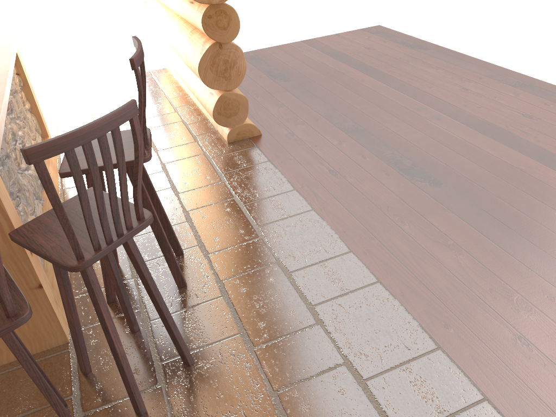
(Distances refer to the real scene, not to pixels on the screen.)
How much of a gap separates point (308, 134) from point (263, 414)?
2752 millimetres

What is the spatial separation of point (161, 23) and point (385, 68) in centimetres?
255

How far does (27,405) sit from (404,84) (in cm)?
443

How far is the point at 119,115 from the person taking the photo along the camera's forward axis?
1536 millimetres

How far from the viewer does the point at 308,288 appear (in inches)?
105

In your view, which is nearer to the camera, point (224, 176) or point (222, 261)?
point (222, 261)

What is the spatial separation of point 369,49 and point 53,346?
528 cm

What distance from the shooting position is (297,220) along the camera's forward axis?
10.6ft

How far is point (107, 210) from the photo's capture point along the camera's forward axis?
191 centimetres

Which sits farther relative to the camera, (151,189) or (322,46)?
(322,46)

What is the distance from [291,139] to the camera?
13.9ft

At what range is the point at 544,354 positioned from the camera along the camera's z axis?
2.19 m

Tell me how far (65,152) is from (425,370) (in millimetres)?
1745

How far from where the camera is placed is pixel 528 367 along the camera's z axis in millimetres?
2145

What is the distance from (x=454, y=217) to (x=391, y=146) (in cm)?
106

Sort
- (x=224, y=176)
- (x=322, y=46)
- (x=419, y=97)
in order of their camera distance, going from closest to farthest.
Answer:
(x=224, y=176) < (x=419, y=97) < (x=322, y=46)

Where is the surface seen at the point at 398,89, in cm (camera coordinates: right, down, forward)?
(126, -124, 502)

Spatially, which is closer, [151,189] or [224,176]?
[151,189]

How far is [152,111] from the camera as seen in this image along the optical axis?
5100 millimetres

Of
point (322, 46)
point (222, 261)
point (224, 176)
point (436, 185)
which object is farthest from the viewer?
point (322, 46)

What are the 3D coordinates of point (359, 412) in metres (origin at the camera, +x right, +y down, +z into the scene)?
(0.34, 0.86, 2.03)

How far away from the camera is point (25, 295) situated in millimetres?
2267

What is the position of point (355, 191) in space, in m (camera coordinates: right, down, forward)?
(0.56, -0.12, 3.46)
